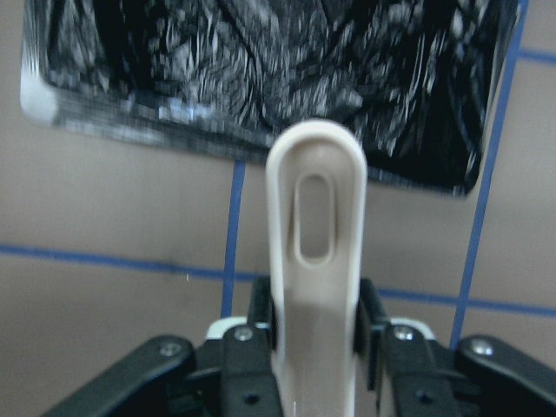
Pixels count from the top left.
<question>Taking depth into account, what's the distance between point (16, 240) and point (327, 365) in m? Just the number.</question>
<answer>0.348</answer>
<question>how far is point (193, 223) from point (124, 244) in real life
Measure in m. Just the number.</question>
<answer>0.068</answer>
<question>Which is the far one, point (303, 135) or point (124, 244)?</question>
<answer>point (124, 244)</answer>
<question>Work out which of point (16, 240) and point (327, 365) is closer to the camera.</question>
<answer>point (327, 365)</answer>
